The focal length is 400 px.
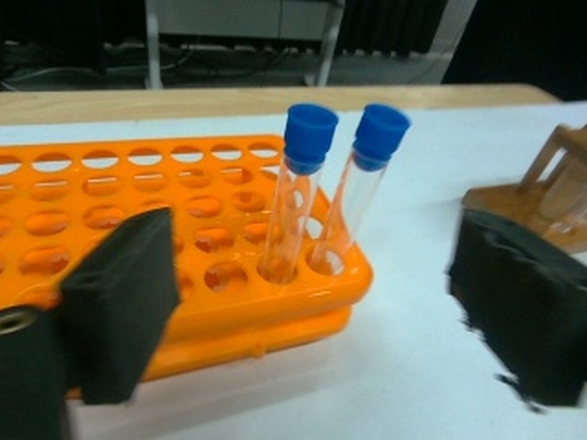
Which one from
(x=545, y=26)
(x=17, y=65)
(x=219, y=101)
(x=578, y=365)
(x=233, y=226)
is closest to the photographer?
(x=578, y=365)

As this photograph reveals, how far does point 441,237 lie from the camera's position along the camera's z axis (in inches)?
11.22

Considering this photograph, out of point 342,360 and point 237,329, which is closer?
point 237,329

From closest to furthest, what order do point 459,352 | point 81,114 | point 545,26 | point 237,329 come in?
point 237,329 < point 459,352 < point 81,114 < point 545,26

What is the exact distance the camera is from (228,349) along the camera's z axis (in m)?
0.169

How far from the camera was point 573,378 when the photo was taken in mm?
69

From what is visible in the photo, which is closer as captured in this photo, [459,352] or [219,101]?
[459,352]

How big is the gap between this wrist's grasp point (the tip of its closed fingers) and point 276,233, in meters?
0.042

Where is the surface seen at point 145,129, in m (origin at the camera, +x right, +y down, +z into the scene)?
(-0.120, -0.074, 0.318)

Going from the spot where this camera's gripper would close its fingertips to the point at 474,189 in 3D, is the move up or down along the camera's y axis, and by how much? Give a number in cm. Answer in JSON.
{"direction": "up", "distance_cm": 3.1}

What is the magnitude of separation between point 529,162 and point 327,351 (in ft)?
1.024

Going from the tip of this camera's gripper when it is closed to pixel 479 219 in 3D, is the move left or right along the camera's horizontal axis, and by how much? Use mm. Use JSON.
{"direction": "right", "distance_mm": 37}

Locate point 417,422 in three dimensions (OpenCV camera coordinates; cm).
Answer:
(5.6, 9.2, 18.2)

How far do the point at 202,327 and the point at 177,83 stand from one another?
178.5cm

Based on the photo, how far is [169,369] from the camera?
16.2 cm

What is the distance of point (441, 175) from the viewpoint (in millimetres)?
347

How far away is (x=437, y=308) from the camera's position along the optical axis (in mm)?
235

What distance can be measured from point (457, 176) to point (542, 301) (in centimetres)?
30.2

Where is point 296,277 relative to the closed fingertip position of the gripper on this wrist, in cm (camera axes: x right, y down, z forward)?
(-0.4, 1.7, 5.7)

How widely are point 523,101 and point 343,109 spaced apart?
29.4 centimetres

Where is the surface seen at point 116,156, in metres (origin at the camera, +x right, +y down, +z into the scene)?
(-0.096, -0.034, 0.211)

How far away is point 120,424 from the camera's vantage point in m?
0.158

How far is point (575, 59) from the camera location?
1.109 m

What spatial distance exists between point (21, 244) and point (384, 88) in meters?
0.467

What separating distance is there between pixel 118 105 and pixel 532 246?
0.387 m

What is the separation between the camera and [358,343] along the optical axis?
0.207 metres

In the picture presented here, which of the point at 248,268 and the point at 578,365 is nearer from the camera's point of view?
the point at 578,365
